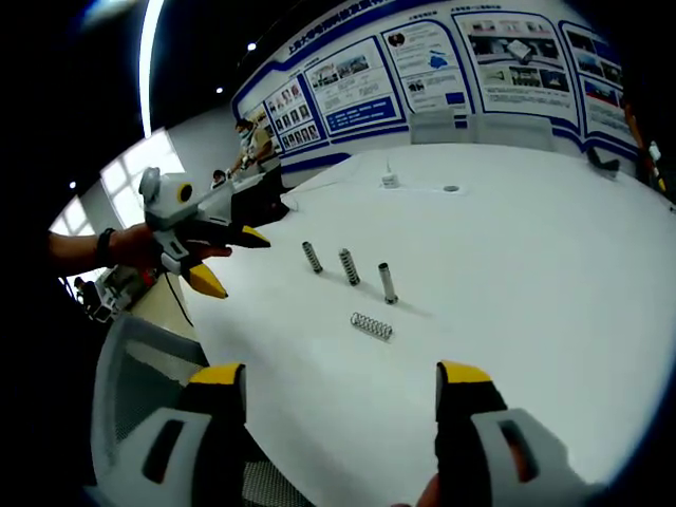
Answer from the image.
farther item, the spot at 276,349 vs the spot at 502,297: spot at 276,349
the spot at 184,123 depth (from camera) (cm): 299.6
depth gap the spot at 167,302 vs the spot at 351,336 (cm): 198.0
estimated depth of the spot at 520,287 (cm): 20.9
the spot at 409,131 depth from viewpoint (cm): 196.6
